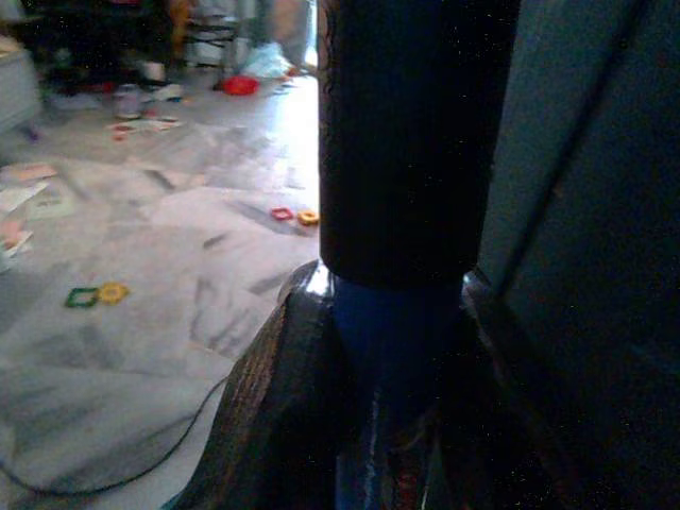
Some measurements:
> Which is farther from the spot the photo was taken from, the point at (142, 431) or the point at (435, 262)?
The point at (142, 431).
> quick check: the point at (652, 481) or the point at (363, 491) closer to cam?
The point at (363, 491).
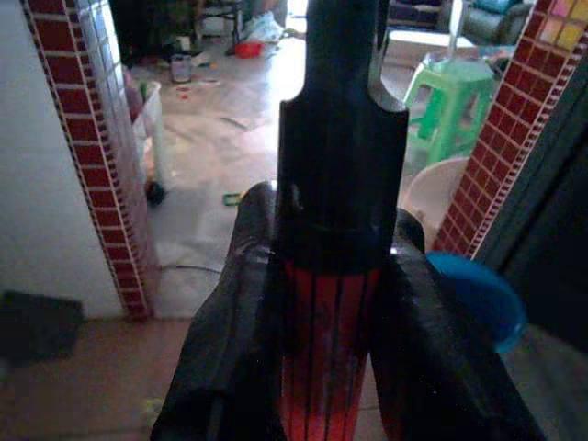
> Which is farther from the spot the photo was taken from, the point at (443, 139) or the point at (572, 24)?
The point at (443, 139).
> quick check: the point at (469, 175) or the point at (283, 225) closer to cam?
The point at (283, 225).
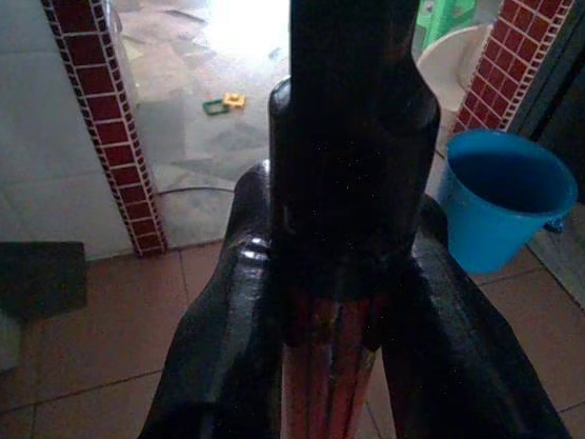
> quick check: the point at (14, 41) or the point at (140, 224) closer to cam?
The point at (14, 41).
